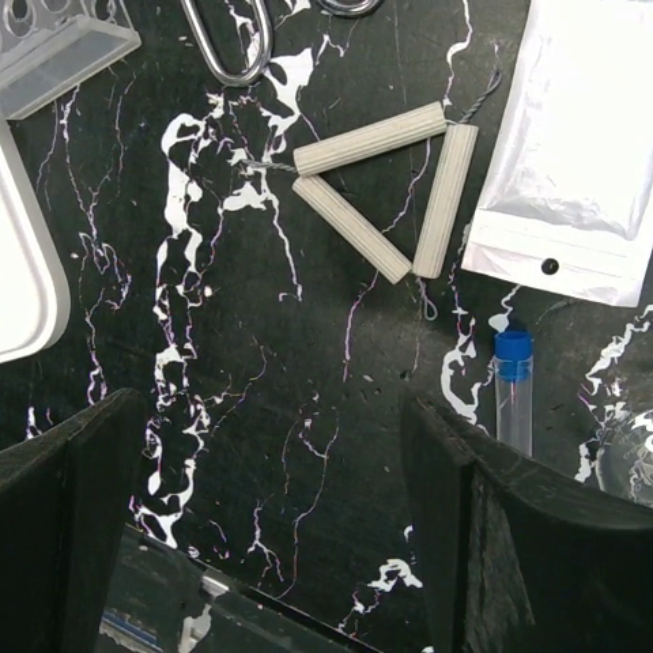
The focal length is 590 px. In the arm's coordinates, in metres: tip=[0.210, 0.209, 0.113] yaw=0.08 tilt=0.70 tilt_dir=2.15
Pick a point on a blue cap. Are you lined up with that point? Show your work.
Blue cap: pixel (512, 340)
Where the gripper would land if lowered straight down: (368, 314)
Error right in the picture: about 0.056 m
Error up in the picture: about -0.002 m
Picture right, in the arm's axes = (cos(yaw), sin(yaw)) = (cos(0.08), sin(0.08)) = (0.997, 0.080)
Picture up, in the arm's axes = (-sin(yaw), cos(yaw)) = (-0.080, 0.997)
Move = error right * picture right + error up * picture up = 0.056 * (0.997, 0.080) + (-0.002) * (-0.080, 0.997) = (0.056, 0.002) m
New position = tip + move = (0.210, 0.209) + (0.056, 0.002) = (0.266, 0.211) m
Length of the move = sqrt(0.056^2 + 0.002^2) = 0.056 m
Lined up (within 0.02 m)? 0.056 >= 0.02, so no
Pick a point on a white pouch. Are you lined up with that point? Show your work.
White pouch: pixel (621, 57)
Where the gripper would land if lowered straight down: (368, 314)
Error right in the picture: about 0.080 m
Error up in the picture: about 0.091 m
Picture right, in the arm's axes = (cos(yaw), sin(yaw)) = (cos(0.08), sin(0.08)) = (0.997, 0.080)
Picture up, in the arm's axes = (-sin(yaw), cos(yaw)) = (-0.080, 0.997)
Move = error right * picture right + error up * picture up = 0.080 * (0.997, 0.080) + 0.091 * (-0.080, 0.997) = (0.072, 0.097) m
New position = tip + move = (0.210, 0.209) + (0.072, 0.097) = (0.282, 0.306) m
Length of the move = sqrt(0.072^2 + 0.097^2) = 0.121 m
Lined up (within 0.02 m)? 0.121 >= 0.02, so no
